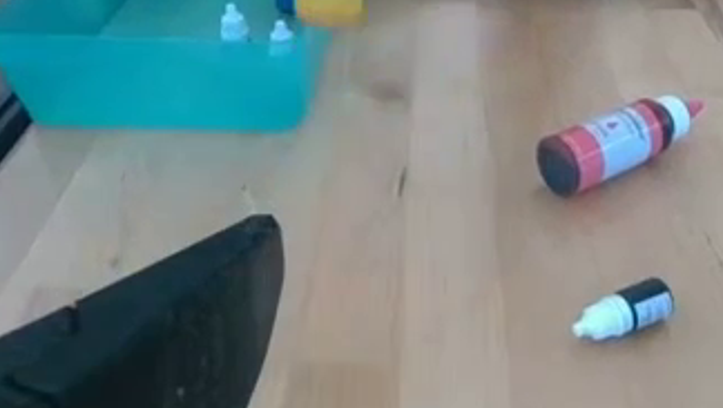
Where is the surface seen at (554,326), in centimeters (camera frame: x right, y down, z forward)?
(9.0, 5.7, 33.0)

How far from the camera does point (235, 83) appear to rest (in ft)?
1.415

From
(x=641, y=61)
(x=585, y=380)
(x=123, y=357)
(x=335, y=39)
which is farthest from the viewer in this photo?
(x=335, y=39)

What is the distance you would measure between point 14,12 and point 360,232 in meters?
0.255

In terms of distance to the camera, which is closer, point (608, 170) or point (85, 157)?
point (608, 170)

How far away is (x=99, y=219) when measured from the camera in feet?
1.324

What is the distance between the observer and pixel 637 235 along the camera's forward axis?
0.370 m

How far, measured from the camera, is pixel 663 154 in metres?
0.419

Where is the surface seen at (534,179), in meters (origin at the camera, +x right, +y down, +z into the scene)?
(0.101, -0.014, 0.409)

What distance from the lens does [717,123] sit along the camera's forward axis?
0.442 m

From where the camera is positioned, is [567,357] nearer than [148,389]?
No

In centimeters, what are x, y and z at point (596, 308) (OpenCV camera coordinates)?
(10.6, 4.7, 31.7)

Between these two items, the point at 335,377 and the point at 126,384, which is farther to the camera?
the point at 335,377

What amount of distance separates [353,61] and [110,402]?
1.520 feet

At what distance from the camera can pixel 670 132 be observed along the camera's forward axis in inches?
15.76

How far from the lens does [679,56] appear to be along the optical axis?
0.508 meters

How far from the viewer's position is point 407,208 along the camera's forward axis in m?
0.397

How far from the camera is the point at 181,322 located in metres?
0.083

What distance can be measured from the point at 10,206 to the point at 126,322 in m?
0.375

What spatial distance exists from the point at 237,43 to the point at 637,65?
0.929ft

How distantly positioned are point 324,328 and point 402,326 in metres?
0.035

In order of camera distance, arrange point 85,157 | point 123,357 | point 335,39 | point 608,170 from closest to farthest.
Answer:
point 123,357
point 608,170
point 85,157
point 335,39

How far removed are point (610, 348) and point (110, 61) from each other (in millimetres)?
311
